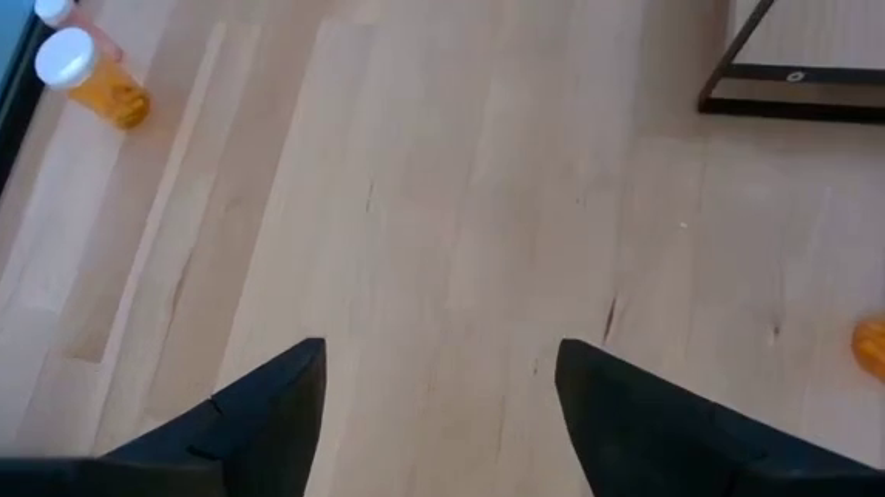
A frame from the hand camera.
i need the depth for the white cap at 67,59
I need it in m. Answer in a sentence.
The distance between the lens and the white cap at 67,59 is 0.344 m.
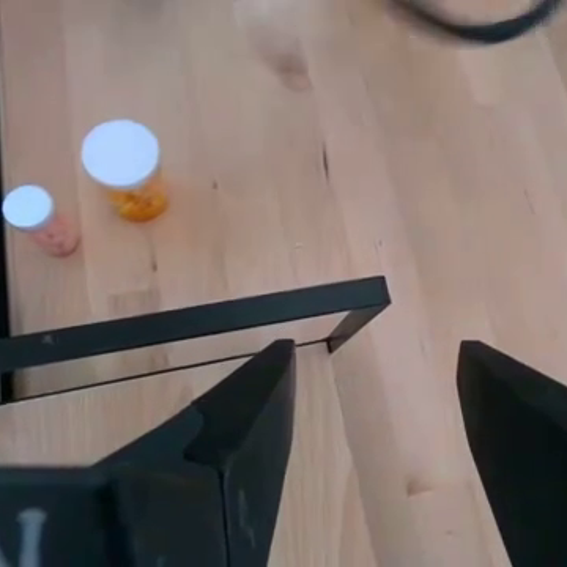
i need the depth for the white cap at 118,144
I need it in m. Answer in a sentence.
The distance between the lens and the white cap at 118,144 is 0.314 m.
